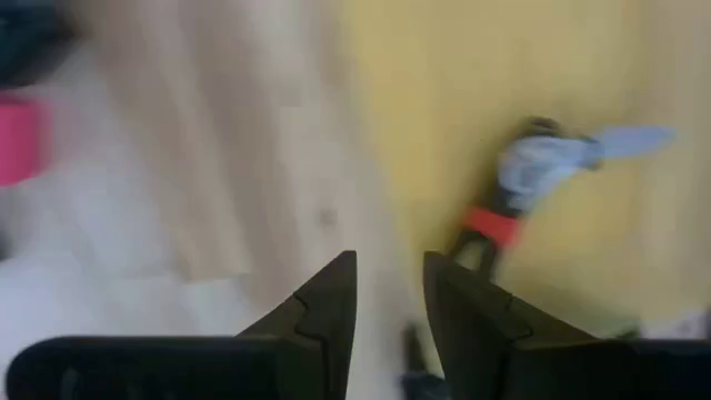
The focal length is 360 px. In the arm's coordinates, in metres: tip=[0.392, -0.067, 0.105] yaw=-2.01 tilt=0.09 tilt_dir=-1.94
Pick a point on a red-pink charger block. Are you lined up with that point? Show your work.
Red-pink charger block: at (20, 111)
Where the gripper would land: (357, 166)
Error right in the image ≈ -0.159 m
Error up in the image ≈ 0.036 m
Image right, in the arm's axes = (cos(yaw), sin(yaw)) = (cos(-2.01), sin(-2.01)) = (-0.425, -0.905)
Image up, in the arm's axes = (-sin(yaw), cos(yaw)) = (0.905, -0.425)
Move = error right × image right + error up × image up = -0.159 × (-0.425, -0.905) + 0.036 × (0.905, -0.425) = (0.100, 0.129) m
Target = tip + move = (0.392, -0.067) + (0.100, 0.129) = (0.492, 0.062) m
Length of the move = √(0.100² + 0.129²) = 0.163 m
Lined up (within 0.02 m)? 0.163 ≥ 0.02, so no
